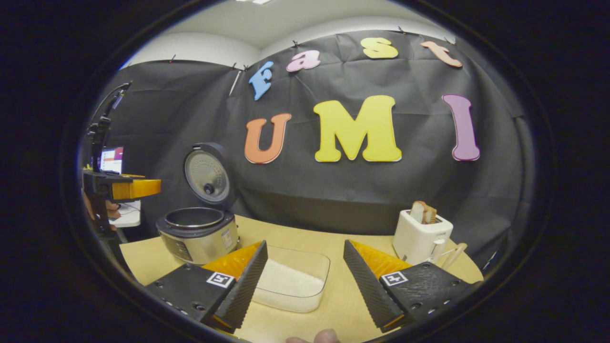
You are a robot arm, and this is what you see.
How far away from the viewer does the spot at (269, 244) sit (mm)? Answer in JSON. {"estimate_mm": 589}
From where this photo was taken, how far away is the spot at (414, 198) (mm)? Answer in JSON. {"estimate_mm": 505}
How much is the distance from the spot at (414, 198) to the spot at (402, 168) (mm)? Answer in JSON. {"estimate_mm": 143}
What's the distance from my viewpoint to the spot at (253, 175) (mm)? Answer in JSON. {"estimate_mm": 959}
